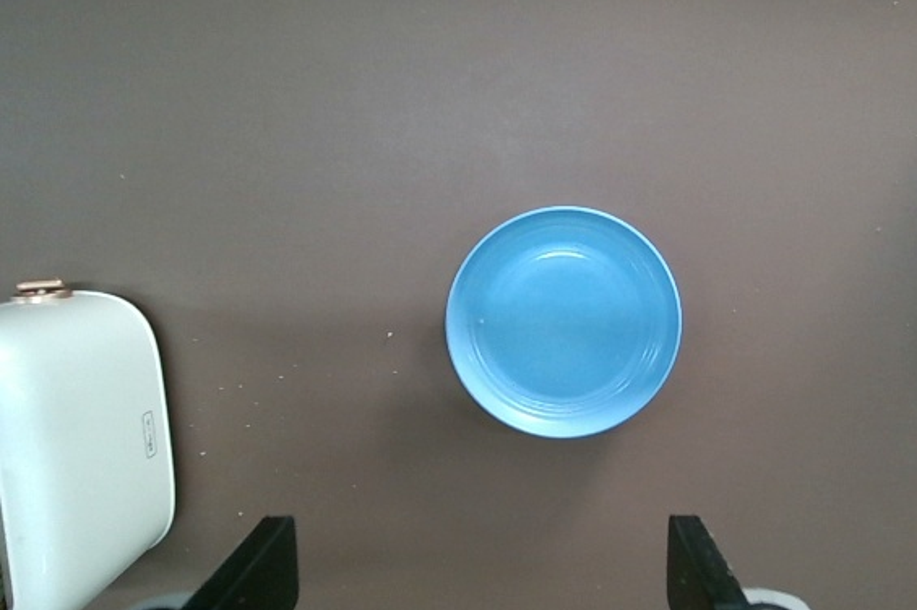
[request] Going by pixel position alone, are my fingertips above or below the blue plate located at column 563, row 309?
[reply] In the photo, the fingertips are below the blue plate located at column 563, row 309.
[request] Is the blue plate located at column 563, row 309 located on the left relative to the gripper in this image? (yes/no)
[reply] no
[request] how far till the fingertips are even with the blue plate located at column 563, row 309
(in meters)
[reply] That'd be 0.384 m.
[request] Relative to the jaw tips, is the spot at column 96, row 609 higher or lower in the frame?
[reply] The spot at column 96, row 609 is lower in the frame.
